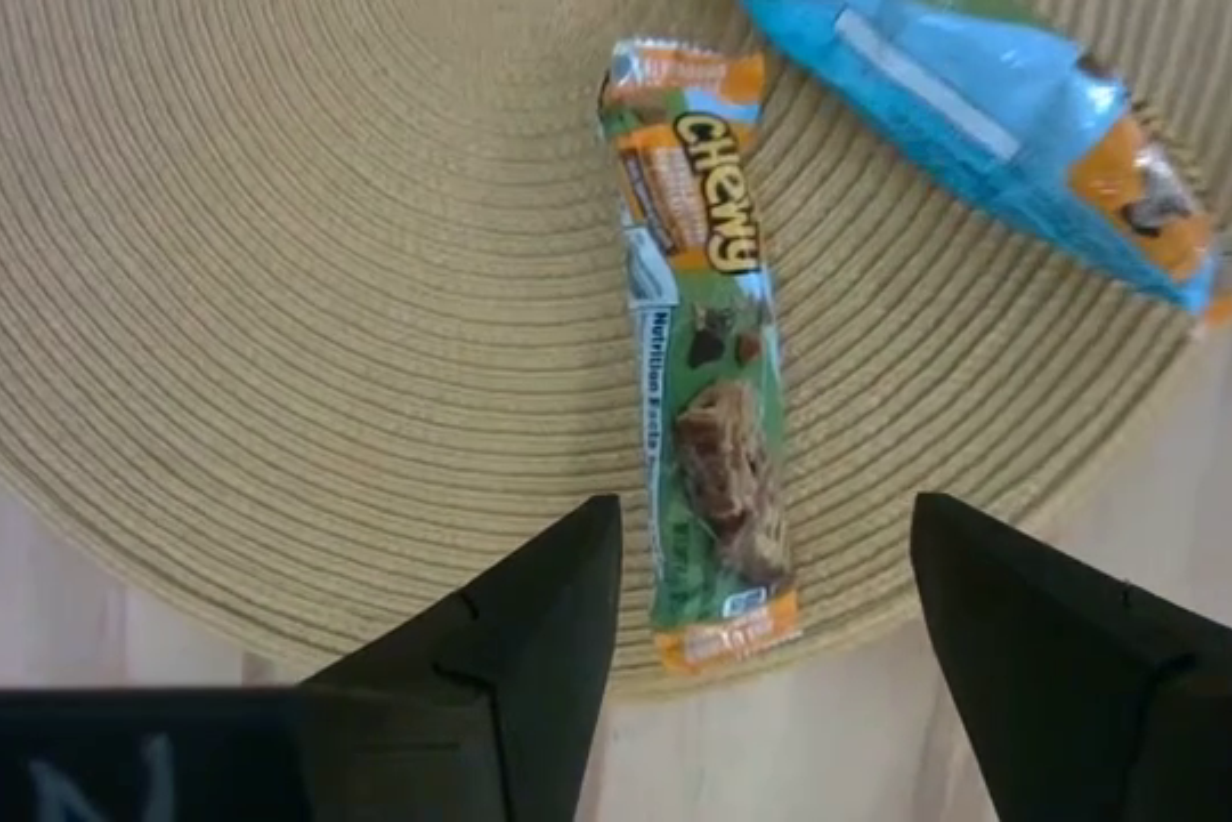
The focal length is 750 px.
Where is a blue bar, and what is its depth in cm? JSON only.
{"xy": [991, 138], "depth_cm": 14.1}
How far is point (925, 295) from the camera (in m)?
0.169
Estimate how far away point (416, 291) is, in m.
0.175
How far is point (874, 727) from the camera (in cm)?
18.4
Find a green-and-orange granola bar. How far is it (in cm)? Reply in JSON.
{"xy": [706, 377], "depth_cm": 15.3}
